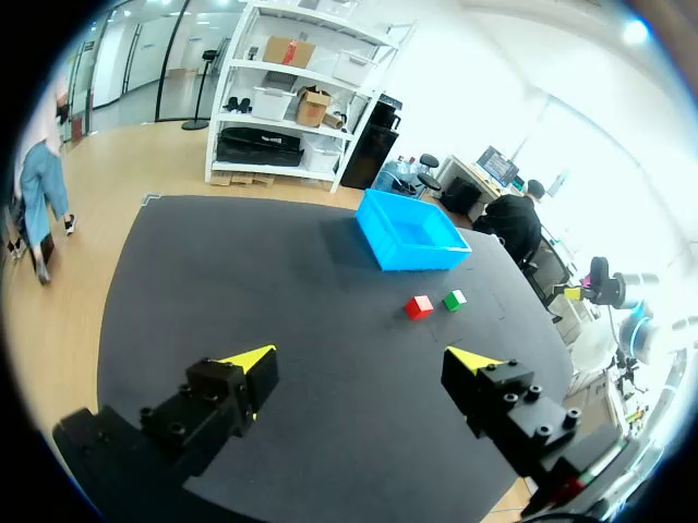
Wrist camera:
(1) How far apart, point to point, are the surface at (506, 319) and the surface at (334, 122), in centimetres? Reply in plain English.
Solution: ~172.5 cm
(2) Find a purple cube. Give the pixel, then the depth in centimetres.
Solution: This image doesn't seem to have a purple cube in it.
